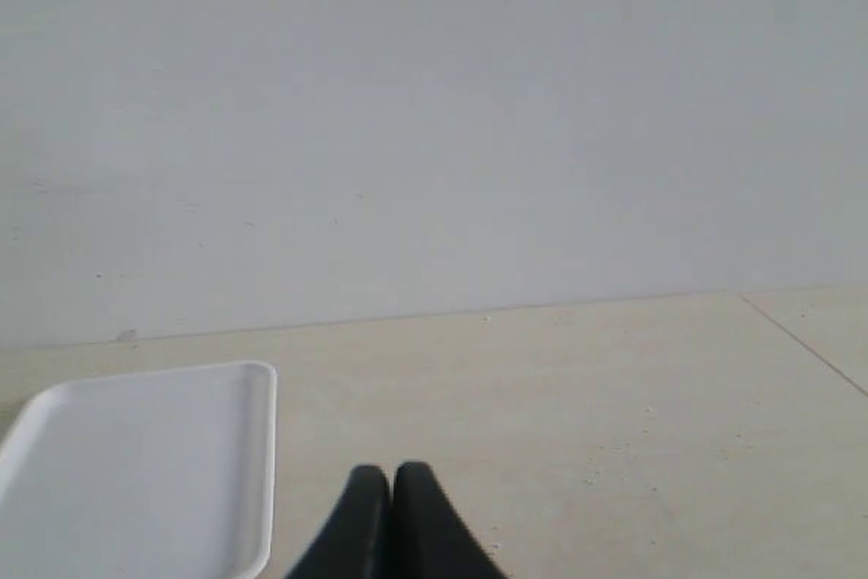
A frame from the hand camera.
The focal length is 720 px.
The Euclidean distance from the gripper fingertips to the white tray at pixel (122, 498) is 39.9 centimeters.
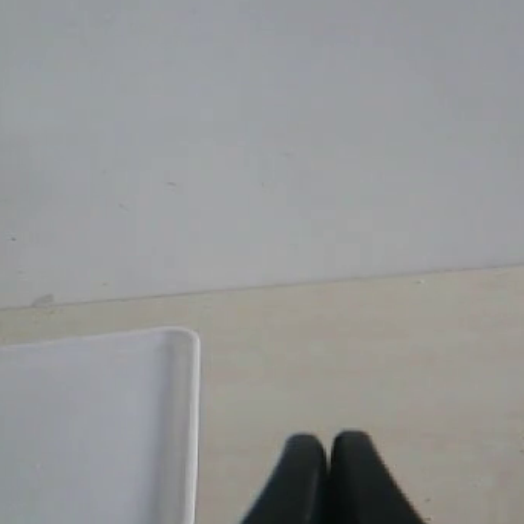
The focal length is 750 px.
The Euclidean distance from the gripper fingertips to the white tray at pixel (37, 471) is 40.0 centimeters.
